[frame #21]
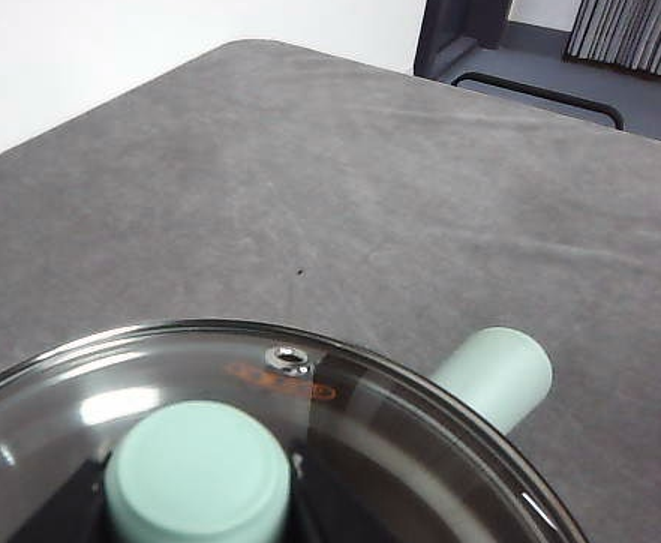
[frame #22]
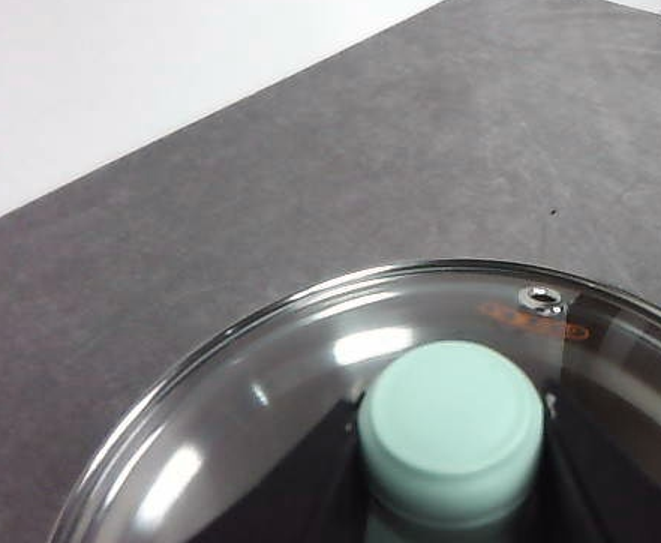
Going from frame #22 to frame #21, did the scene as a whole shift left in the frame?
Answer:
yes
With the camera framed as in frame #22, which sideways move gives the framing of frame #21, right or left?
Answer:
right
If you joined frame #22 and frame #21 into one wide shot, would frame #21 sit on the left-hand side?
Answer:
no
